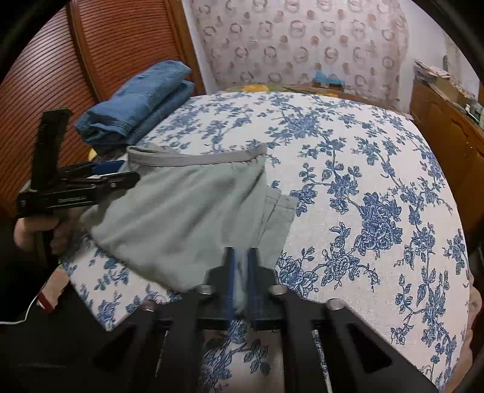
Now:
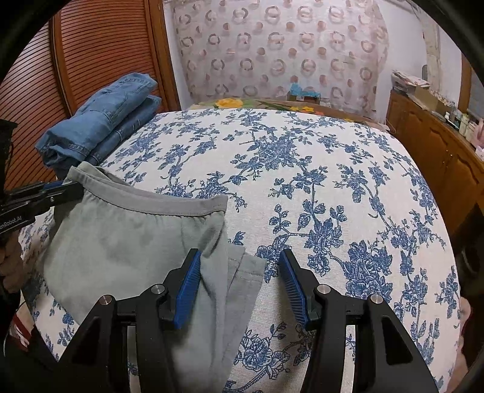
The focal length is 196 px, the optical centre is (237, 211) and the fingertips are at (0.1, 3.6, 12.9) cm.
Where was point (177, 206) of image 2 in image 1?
[225, 156]
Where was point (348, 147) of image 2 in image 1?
[364, 125]
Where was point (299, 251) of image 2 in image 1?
[323, 195]
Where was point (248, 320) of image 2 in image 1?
[283, 244]
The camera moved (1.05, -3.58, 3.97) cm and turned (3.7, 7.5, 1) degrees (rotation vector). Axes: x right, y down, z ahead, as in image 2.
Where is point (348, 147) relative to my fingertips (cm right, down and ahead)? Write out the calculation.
Same point in image 1: (364, 125)
Lens distortion: too large to triangulate
Estimated depth ~ 24.1 cm
Right of the camera ~ 16.1 cm
Down from the camera ~ -9.2 cm
From the fingertips = (right, down, depth) - fingertips = (16.1, -9.2, 24.1) - (0.1, 3.6, 12.9) = (16.0, -12.8, 11.2) cm
Would the fingertips close on that exact spot? no
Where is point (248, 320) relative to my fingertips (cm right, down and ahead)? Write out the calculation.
Same point in image 1: (283, 244)
Lens distortion: too large to triangulate
Estimated depth ~ 11.3 cm
Right of the camera ~ 0.7 cm
Down from the camera ~ 7.1 cm
From the fingertips = (right, down, depth) - fingertips = (0.7, 7.1, 11.3) - (0.1, 3.6, 12.9) = (0.6, 3.5, -1.6) cm
Would the fingertips close on that exact spot? no
